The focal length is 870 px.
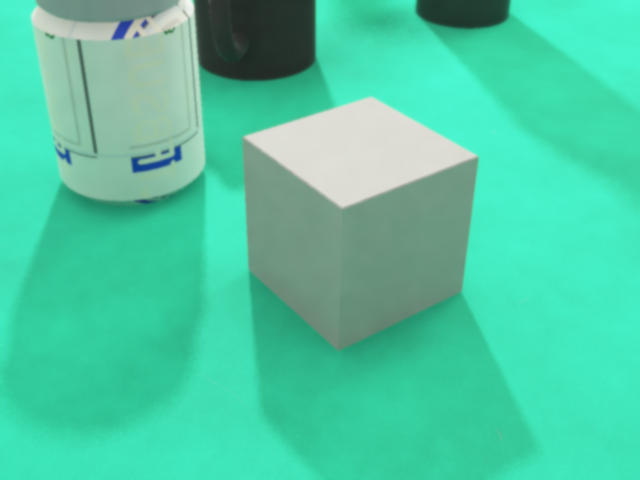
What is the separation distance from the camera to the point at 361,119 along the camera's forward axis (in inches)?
12.05

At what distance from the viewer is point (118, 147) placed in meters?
0.34

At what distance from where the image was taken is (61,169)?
0.36m

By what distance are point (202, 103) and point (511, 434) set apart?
255mm

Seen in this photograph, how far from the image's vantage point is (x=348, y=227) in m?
0.26

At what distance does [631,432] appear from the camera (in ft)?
0.85

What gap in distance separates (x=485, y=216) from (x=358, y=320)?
0.320 feet

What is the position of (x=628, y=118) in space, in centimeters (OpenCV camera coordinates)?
(15.4, -6.1, 43.5)

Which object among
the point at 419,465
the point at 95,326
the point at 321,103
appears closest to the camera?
the point at 419,465

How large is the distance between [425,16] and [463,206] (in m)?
0.29

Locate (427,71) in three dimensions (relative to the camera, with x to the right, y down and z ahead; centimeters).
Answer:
(6.0, -9.3, 48.2)

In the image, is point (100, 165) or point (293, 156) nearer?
point (293, 156)

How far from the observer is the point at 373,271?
0.918ft

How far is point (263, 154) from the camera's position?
0.940ft

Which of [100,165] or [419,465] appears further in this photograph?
[100,165]

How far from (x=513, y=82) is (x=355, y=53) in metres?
0.09

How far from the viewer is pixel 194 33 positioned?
1.138ft

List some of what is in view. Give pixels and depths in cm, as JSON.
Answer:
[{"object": "cube", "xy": [357, 217], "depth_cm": 26.3}]
